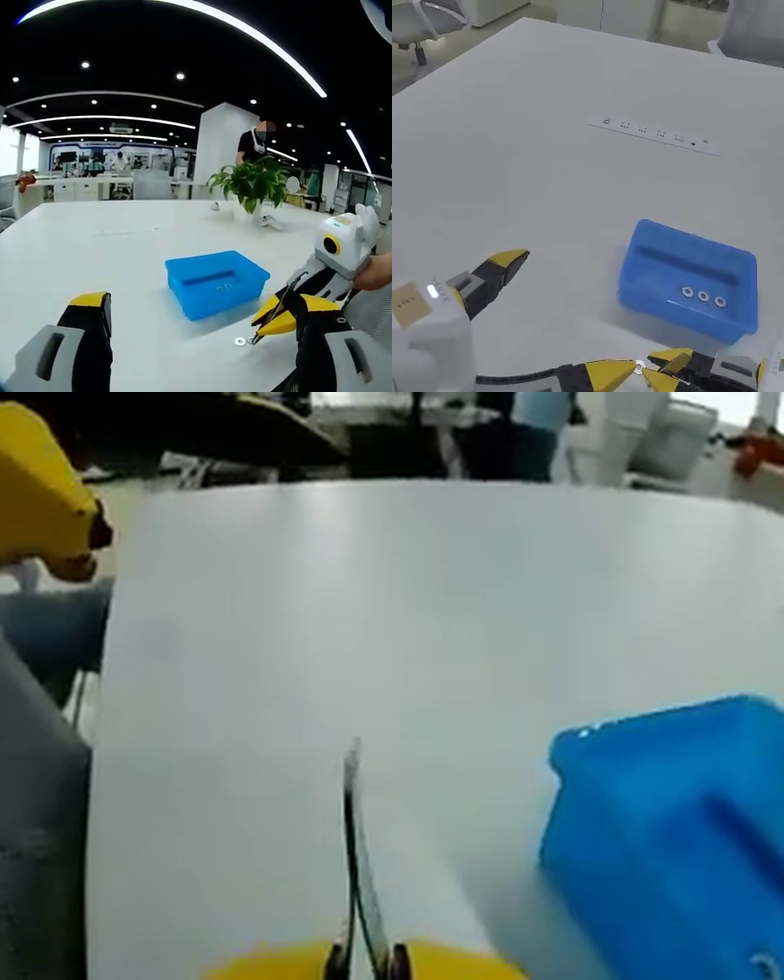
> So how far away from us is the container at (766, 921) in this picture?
~17.4 centimetres.
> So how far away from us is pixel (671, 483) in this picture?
~187.5 centimetres.
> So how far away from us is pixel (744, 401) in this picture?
~439.3 centimetres.
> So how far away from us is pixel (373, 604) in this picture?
~39.0 centimetres.
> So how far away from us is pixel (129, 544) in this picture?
~47.2 centimetres.
